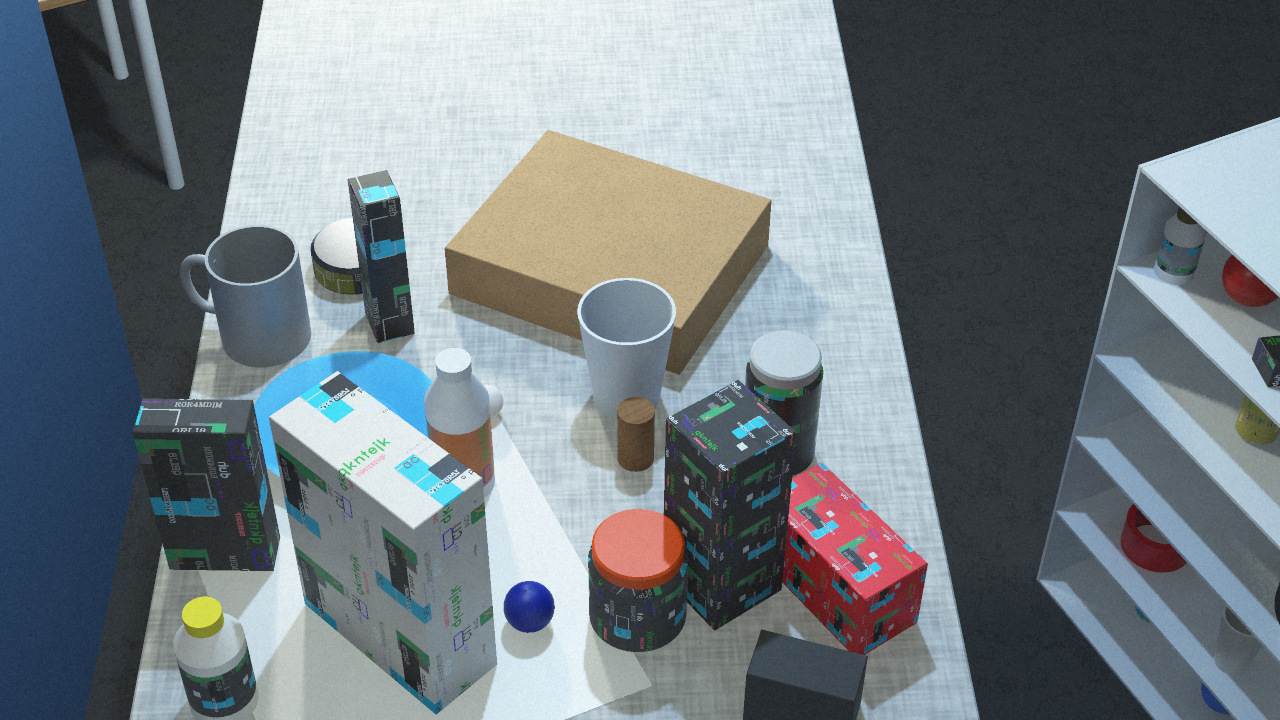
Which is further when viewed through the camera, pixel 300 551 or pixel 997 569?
pixel 997 569

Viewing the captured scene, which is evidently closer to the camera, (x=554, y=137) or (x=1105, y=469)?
(x=554, y=137)

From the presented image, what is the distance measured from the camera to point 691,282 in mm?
1767

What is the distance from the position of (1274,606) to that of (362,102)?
1.28 metres

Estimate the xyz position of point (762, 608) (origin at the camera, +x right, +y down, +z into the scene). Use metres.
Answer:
(0.104, 0.210, 1.566)

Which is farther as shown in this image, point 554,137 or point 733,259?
point 554,137

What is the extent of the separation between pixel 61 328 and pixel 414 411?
3.222 ft

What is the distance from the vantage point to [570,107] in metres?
2.07

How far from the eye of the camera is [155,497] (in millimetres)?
1524

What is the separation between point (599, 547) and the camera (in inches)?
58.49

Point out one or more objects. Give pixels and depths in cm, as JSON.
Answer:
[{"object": "box", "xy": [388, 539], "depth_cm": 136.6}]

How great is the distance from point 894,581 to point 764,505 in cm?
12.2

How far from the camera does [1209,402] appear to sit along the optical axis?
2367mm

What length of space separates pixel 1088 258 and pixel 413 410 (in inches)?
73.76

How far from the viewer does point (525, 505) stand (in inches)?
64.78

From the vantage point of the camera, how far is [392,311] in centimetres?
177.2

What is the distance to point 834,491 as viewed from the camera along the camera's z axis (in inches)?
61.20

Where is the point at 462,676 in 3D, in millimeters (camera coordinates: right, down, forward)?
(-142, 254, 1487)
